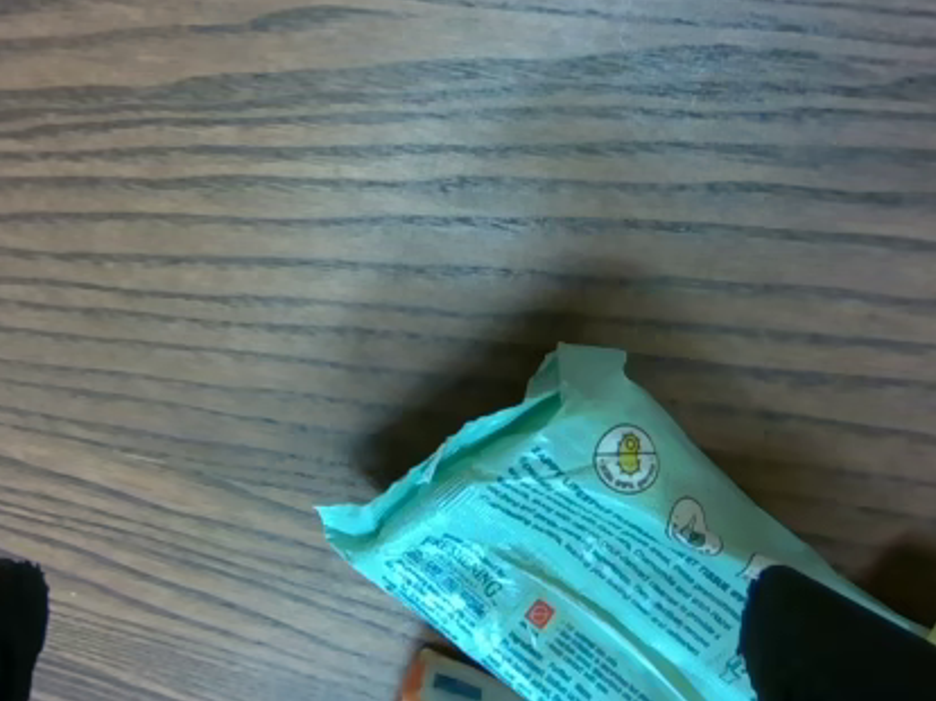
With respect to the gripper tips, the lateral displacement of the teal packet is 3.5 cm right.
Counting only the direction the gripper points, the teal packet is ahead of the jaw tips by 4.4 cm.
